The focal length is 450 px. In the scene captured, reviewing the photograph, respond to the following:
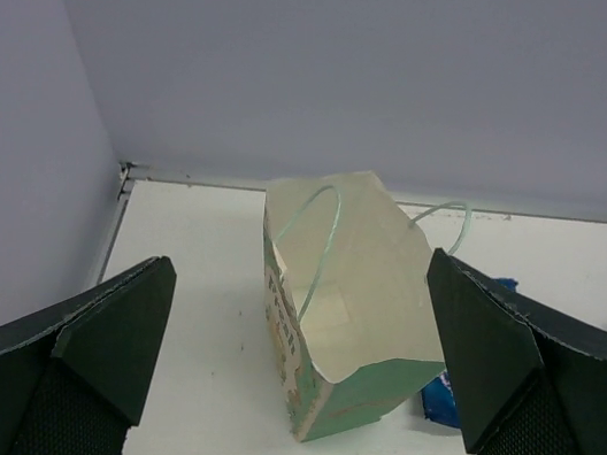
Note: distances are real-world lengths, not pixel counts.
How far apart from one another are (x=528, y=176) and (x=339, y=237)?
0.420 meters

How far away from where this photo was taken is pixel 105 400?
0.104 meters

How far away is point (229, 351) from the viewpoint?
2.023 feet

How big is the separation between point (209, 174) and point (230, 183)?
4.1cm

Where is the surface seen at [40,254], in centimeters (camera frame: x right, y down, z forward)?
(-32.6, 3.3, 56.7)

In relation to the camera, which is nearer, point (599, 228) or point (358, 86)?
point (358, 86)

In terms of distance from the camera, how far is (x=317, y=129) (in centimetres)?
69.9

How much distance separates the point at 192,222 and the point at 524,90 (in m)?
0.537

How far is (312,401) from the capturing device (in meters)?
0.414

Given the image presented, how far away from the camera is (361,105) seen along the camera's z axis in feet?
2.145

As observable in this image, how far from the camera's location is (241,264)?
0.691m

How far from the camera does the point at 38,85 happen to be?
0.519m

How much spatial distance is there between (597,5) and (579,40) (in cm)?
4.7

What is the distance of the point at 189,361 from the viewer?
60.4cm

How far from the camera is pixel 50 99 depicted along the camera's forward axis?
0.545m

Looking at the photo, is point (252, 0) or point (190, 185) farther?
point (190, 185)

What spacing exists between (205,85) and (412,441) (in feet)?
1.830

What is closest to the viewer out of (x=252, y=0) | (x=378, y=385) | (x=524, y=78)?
(x=378, y=385)

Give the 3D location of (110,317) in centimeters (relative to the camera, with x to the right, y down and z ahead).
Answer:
(-4.4, 2.1, 10.5)

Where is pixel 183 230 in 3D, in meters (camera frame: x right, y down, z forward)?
(-0.189, 0.004, 0.715)

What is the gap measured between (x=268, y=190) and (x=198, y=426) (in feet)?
1.047

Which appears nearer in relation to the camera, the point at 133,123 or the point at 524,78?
the point at 524,78

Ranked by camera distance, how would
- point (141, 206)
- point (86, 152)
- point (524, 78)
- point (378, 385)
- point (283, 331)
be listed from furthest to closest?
point (141, 206) > point (86, 152) > point (524, 78) > point (283, 331) > point (378, 385)
